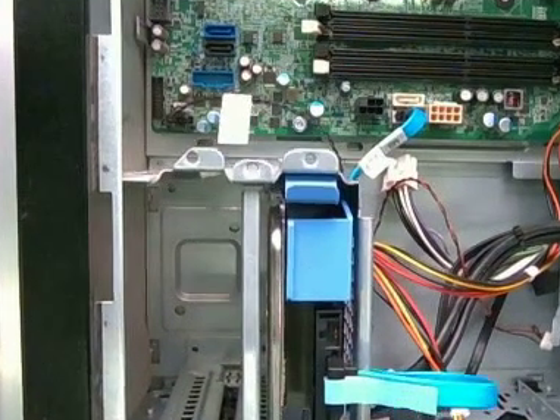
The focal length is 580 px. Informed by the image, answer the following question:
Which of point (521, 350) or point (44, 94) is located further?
point (521, 350)

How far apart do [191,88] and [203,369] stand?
0.512ft

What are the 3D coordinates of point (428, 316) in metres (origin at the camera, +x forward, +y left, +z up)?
(0.341, -0.088, -0.063)

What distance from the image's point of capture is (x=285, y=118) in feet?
1.044

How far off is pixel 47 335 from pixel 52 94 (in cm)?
6.7

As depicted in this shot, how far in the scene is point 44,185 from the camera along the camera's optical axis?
16.4 centimetres

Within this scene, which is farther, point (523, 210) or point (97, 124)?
point (523, 210)

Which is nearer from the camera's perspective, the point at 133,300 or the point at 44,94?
the point at 44,94

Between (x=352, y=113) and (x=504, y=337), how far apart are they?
0.166m

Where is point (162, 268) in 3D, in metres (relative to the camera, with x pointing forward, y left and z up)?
(0.339, 0.067, -0.033)

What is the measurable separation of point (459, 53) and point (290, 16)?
3.74 inches

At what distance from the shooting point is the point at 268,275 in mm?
191

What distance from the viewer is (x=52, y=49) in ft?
0.529

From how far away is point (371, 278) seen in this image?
0.638ft

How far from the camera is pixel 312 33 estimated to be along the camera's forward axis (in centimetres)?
29.7

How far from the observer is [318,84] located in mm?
316

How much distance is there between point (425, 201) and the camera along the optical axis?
334 mm
